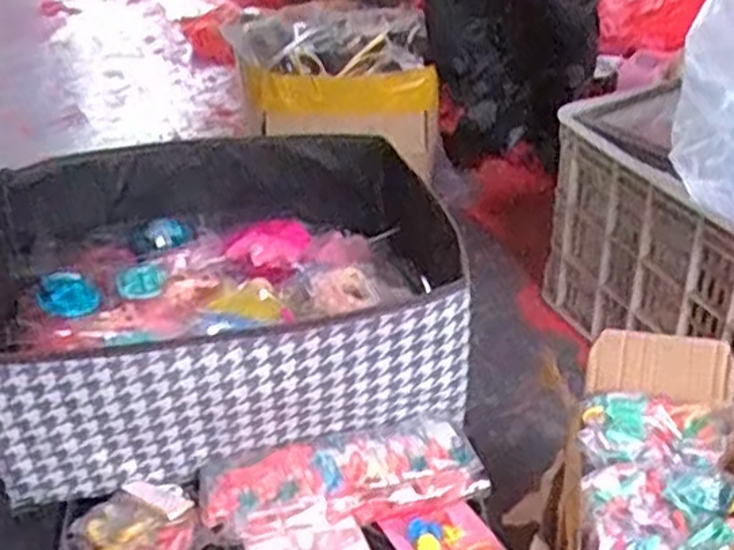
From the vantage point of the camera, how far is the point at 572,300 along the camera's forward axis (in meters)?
1.29

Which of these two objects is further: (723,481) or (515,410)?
(515,410)

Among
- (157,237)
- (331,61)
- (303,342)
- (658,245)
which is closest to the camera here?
(303,342)

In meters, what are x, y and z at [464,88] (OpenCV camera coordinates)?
(0.160, -0.306, 1.473)

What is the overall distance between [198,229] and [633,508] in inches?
20.28

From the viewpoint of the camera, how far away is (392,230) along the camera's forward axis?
1008 millimetres

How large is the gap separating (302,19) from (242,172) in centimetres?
66.2

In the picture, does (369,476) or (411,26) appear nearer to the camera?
(369,476)

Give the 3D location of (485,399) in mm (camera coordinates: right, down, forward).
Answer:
(157, 165, 1176)

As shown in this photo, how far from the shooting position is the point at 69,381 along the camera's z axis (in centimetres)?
69.8

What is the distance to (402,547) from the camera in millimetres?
757

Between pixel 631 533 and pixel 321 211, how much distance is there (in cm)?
50.9

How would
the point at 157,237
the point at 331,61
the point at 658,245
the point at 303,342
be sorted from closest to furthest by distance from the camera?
the point at 303,342
the point at 157,237
the point at 658,245
the point at 331,61

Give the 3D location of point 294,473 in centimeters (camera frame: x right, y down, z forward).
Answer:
(-6.0, 16.5, 74.3)

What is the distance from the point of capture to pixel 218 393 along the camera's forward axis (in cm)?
72.9

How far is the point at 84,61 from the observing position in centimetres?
215.7

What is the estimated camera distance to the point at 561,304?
1.31 metres

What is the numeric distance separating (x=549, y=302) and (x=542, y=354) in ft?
0.41

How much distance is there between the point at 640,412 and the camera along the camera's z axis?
0.83m

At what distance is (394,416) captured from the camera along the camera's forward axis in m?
0.81

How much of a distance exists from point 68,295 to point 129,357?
193 millimetres

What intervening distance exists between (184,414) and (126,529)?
101 mm

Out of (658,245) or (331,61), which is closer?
(658,245)
